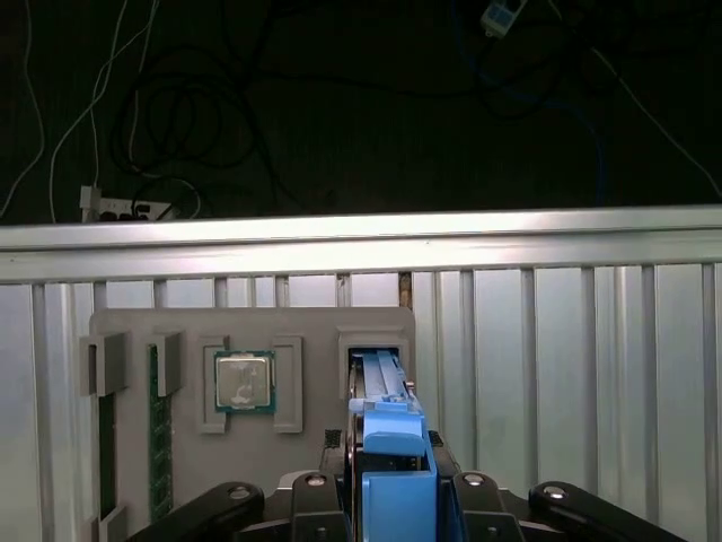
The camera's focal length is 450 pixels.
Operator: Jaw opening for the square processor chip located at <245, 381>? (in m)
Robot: 0.034 m
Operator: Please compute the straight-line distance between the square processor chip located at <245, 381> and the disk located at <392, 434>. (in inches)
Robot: 6.3 in
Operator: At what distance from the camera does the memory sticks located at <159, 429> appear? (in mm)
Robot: 264 mm
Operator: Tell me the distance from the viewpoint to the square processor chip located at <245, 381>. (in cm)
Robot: 26.9 cm
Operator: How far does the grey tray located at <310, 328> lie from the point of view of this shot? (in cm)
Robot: 28.1 cm
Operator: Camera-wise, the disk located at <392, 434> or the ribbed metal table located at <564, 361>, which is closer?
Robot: the disk
